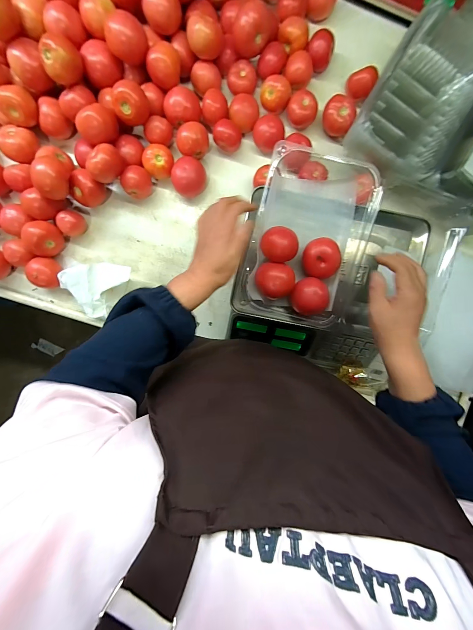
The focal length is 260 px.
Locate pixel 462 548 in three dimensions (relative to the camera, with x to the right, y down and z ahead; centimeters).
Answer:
(16.8, 17.4, 19.3)

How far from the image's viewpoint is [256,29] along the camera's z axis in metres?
0.503

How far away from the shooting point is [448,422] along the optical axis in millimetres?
342

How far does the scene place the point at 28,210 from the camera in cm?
54.8

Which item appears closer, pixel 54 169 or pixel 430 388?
pixel 430 388

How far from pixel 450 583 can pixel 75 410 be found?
32.9 centimetres

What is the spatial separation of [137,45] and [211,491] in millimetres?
736

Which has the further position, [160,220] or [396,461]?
[160,220]

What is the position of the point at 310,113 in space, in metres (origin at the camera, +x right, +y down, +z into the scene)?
(0.159, -0.435, 0.558)

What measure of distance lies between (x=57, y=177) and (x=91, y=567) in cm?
61.5

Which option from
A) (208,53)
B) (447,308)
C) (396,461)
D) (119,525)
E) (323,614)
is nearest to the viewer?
(323,614)

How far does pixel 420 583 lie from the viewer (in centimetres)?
16.6

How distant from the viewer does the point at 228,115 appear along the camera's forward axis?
56.6 cm

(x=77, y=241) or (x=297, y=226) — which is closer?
(x=297, y=226)

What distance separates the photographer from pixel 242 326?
55.1cm

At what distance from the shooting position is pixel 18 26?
48.0cm

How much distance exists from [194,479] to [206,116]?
2.195ft

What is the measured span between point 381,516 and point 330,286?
1.137ft

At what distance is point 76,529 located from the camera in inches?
6.07

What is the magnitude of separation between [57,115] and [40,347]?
48.52 inches

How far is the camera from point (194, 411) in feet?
0.765

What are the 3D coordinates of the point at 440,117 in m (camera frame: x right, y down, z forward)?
(0.426, -0.413, 0.543)

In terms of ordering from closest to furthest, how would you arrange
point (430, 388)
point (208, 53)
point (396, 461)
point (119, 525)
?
point (119, 525) → point (396, 461) → point (430, 388) → point (208, 53)
